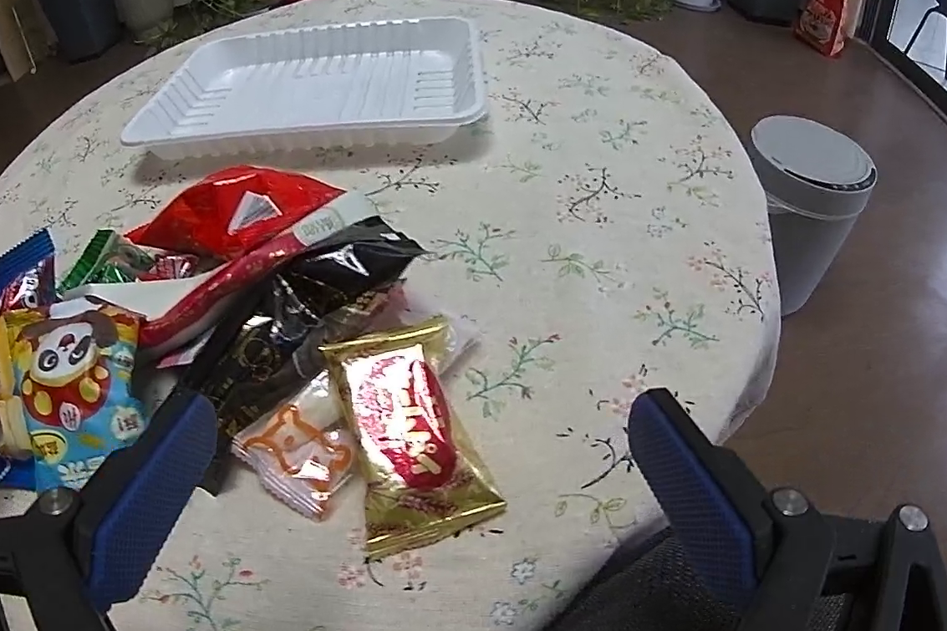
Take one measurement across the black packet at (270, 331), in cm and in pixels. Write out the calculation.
True size ≈ 4.2 cm
Opposite edges: (235, 301), (317, 372)
Apparent size = √((317 - 235)² + (372 - 301)²) = 108 px
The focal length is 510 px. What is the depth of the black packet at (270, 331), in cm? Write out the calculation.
Distance from the camera = focal length × true size / apparent size = 510 × 4.2 / 108 = 19.8 cm
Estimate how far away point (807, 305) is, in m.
0.779
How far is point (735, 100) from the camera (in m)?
1.306
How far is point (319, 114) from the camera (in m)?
0.383
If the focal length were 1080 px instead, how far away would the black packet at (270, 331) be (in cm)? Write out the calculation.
Distance from the camera = focal length × true size / apparent size = 1080 × 4.2 / 108 = 42.0 cm
